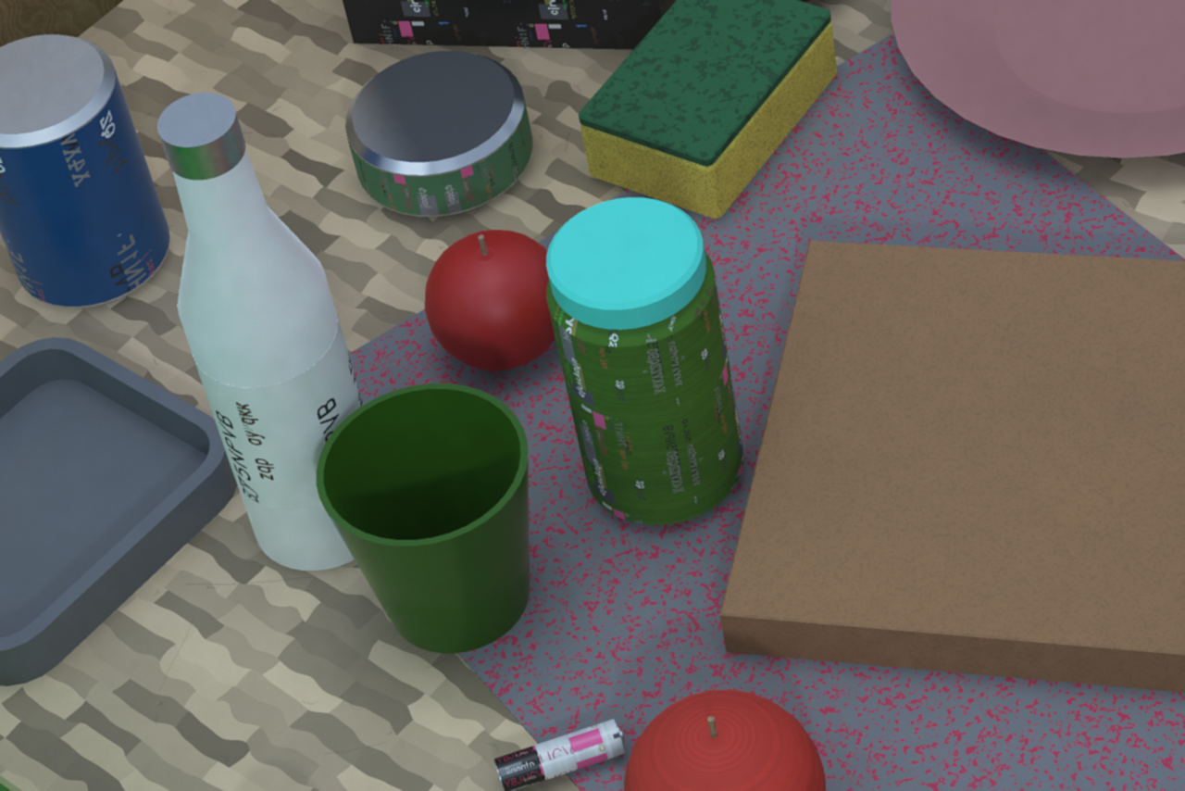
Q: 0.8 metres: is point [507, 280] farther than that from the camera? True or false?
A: true
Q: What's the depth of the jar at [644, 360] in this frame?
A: 1.21 metres
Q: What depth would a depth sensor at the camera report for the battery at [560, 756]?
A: 1.20 metres
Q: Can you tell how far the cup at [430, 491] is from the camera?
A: 1.28 metres
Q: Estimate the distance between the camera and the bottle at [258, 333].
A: 1.20 metres
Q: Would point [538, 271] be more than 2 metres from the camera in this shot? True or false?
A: false
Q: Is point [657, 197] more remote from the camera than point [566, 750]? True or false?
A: true
